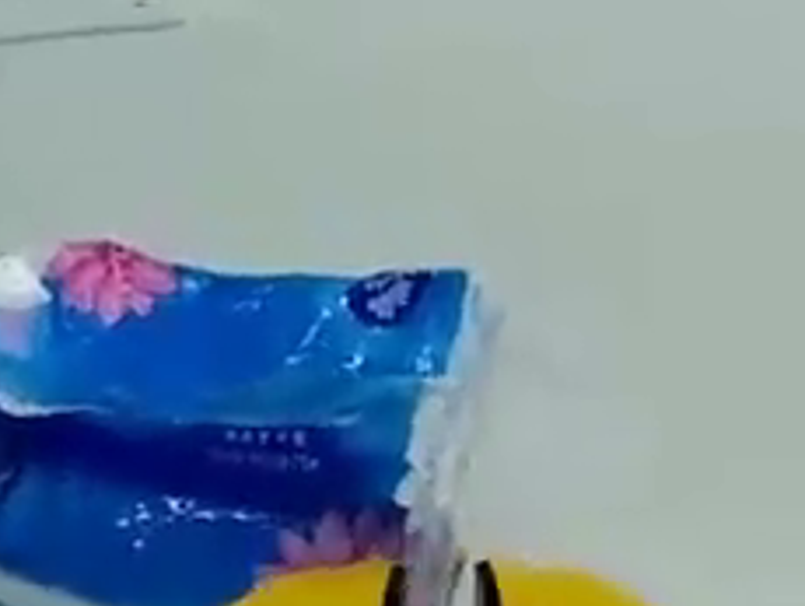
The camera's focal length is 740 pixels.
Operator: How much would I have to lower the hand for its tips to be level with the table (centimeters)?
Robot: 1.5 centimeters
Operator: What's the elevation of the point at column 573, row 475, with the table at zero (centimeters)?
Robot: 0.0 centimeters
